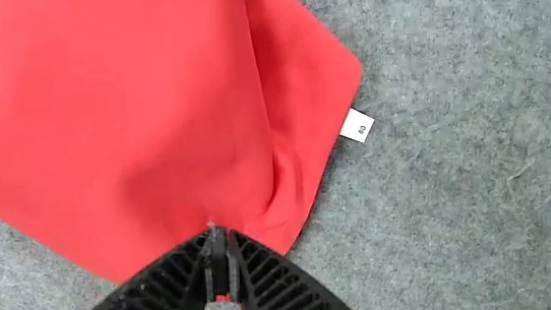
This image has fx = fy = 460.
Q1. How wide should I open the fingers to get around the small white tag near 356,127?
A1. My estimate is 1.4 cm.

